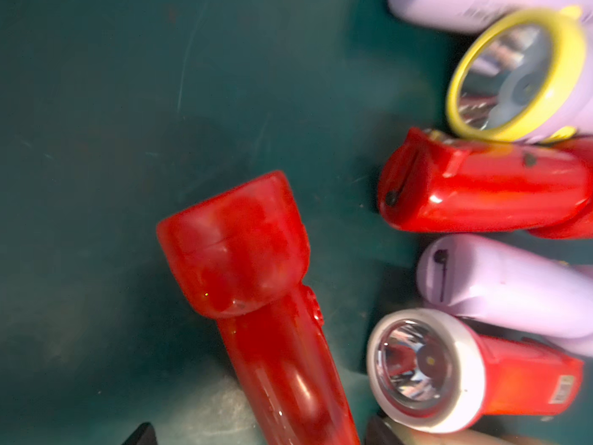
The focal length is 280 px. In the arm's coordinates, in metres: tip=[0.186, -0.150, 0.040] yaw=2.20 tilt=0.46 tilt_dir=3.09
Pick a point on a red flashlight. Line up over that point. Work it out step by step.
Red flashlight: pixel (577, 189)
Going straight down, the gripper lands at: (258, 417)
Gap right in the image ≈ 0.141 m
Gap up in the image ≈ 0.075 m
Image right, in the arm's axes = (cos(yaw), sin(yaw)) = (cos(2.20), sin(2.20)) = (-0.589, 0.808)
Image up, in the arm's axes = (-sin(yaw), cos(yaw)) = (-0.808, -0.589)
Move = gap right × image right + gap up × image up = 0.141 × (-0.589, 0.808) + 0.075 × (-0.808, -0.589) = (-0.144, 0.070) m
Goal = tip + move = (0.186, -0.150) + (-0.144, 0.070) = (0.042, -0.080) m
Distance to move = √((-0.144)² + 0.070²) = 0.160 m
Lined up already (within 0.02 m)? 0.160 ≥ 0.02, so no
